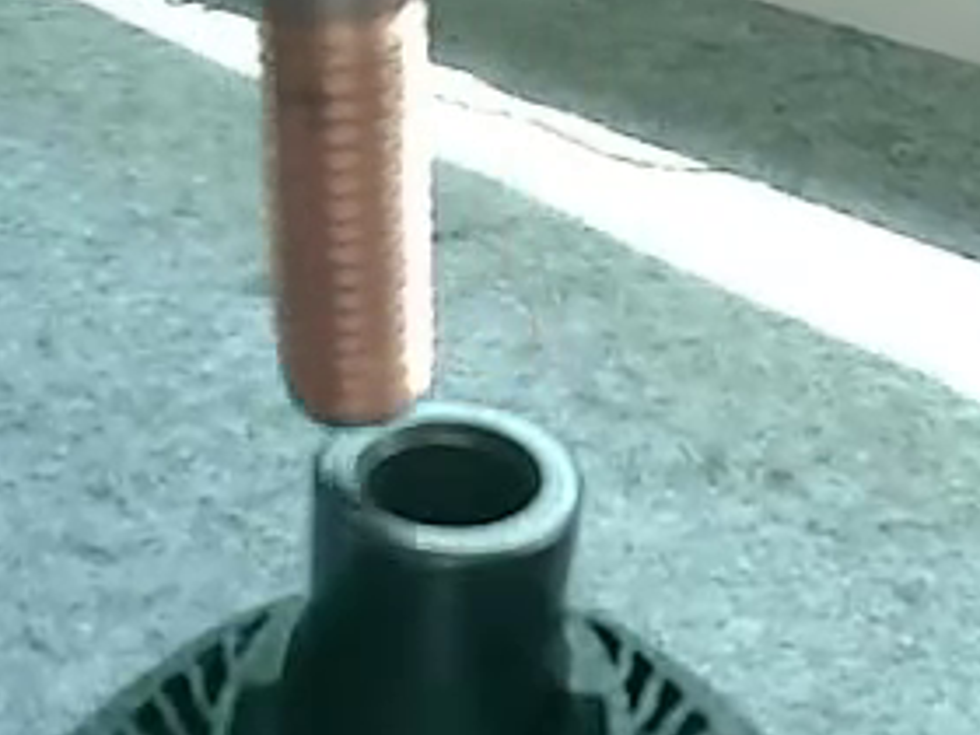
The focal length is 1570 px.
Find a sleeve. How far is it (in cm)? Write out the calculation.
Pixel: (439, 642)
Edges: (297, 642), (570, 685)
Apparent span = √((570 − 297)² + (685 − 642)²) = 276 px
True span ≈ 2.0 cm
Distance from the camera = focal length × true span / apparent span = 1570 × 2.0 / 276 = 11.4 cm
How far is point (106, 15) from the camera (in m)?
0.515
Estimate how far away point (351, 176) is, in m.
0.086
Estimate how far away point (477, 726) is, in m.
0.111
